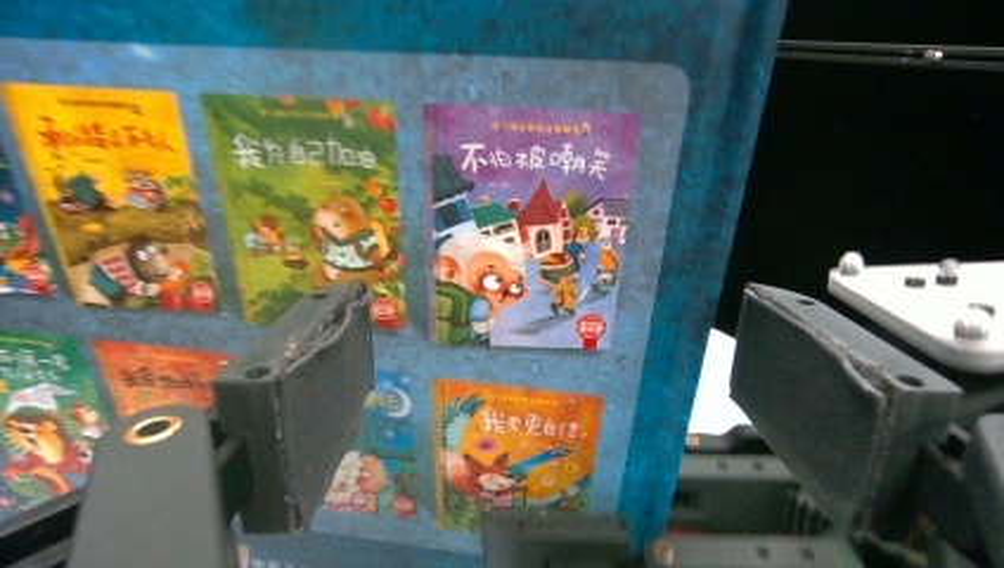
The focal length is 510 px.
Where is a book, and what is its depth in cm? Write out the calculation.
Location: (103, 143)
Edges: (89, 89), (140, 305)
Size in pixels = √((140 − 89)² + (305 − 89)²) = 222 px
Physical size ≈ 4.1 cm
Distance = focal length × physical size ÷ size in pixels = 510 × 4.1 ÷ 222 = 9.4 cm
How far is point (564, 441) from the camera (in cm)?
11.4
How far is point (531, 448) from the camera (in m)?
0.13
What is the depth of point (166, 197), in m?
0.09
